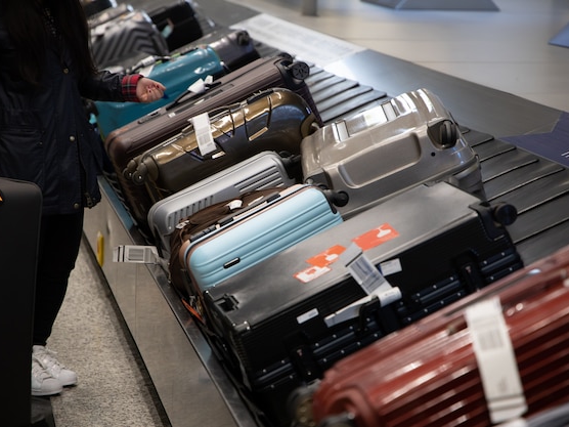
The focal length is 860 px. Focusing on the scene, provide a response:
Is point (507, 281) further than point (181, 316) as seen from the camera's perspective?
No

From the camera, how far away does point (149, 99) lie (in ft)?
10.8

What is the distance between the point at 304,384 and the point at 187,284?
2.26 feet

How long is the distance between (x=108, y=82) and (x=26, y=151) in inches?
18.7

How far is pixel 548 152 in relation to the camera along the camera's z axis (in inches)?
156

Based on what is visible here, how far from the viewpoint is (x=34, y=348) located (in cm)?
345

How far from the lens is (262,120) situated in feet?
11.3

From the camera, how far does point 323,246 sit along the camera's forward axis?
2459 mm

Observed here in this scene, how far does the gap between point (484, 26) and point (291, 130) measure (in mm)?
4411

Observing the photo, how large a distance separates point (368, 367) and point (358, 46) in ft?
16.3

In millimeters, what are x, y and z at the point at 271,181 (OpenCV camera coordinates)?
(-48, -119, 3242)

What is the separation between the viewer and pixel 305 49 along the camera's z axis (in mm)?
6569

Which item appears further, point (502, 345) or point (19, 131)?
point (19, 131)

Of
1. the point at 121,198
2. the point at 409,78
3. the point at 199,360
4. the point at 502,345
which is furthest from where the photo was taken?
the point at 409,78

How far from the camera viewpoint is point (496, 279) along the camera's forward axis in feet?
7.74

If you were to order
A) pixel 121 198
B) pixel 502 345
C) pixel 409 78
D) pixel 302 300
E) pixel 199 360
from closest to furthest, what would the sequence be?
pixel 502 345 < pixel 302 300 < pixel 199 360 < pixel 121 198 < pixel 409 78

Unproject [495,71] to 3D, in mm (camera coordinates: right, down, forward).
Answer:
(1413, -951, 5796)

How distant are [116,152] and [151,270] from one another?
74 centimetres

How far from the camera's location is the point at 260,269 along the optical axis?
2.48 m

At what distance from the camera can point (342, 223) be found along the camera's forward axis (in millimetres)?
2545

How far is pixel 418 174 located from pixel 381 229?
0.59 metres

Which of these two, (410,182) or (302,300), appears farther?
(410,182)

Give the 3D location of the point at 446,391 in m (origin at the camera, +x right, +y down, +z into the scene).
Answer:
(0.31, 0.34, 1.65)
